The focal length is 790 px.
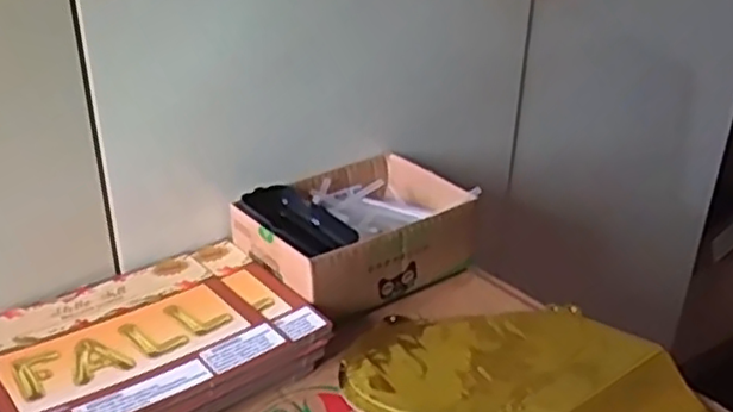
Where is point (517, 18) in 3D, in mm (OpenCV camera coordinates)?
(158, -197, 837)

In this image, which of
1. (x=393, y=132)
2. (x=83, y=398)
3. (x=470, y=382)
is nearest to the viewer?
(x=83, y=398)

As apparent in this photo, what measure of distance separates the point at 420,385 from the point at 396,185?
25.4cm

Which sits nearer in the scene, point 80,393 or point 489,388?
point 80,393

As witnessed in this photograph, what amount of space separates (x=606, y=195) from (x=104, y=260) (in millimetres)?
862

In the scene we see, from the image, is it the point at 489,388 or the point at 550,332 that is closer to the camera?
the point at 489,388

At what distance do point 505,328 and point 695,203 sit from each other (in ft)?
2.593

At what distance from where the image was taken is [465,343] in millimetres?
623

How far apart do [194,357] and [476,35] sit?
470 millimetres

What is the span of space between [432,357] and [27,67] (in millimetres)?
369

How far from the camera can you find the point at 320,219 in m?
0.685

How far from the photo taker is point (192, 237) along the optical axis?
70.6cm

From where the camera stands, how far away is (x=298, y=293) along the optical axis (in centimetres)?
63.3

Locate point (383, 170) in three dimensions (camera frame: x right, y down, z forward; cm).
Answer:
(1.7, -3.5, 78.8)

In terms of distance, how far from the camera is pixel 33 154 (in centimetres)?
60.1

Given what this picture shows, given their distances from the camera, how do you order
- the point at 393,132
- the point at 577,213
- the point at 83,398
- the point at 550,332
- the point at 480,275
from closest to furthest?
the point at 83,398 → the point at 550,332 → the point at 480,275 → the point at 393,132 → the point at 577,213

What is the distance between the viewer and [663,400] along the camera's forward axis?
563mm

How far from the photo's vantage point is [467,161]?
0.930 metres

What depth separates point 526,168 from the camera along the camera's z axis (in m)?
1.205

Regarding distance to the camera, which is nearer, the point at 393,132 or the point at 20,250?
the point at 20,250

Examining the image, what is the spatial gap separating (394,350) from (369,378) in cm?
3.6

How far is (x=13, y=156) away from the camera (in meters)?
0.597

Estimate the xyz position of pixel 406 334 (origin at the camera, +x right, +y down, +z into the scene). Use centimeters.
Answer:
(3.2, 10.4, 63.7)
